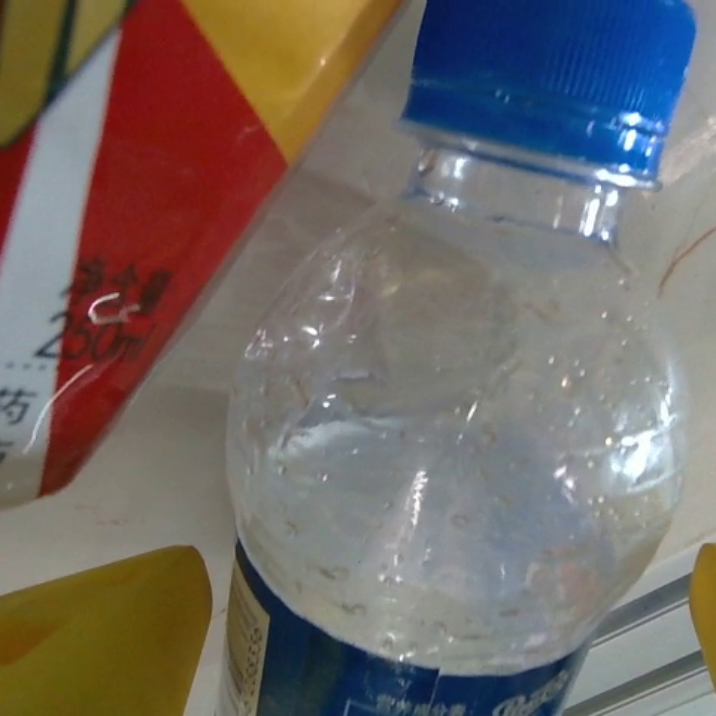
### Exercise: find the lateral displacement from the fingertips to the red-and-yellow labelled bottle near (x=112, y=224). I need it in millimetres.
Left 26 millimetres

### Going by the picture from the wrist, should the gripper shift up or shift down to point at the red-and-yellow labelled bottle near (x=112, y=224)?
Up

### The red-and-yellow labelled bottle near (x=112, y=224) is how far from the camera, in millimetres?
44 millimetres

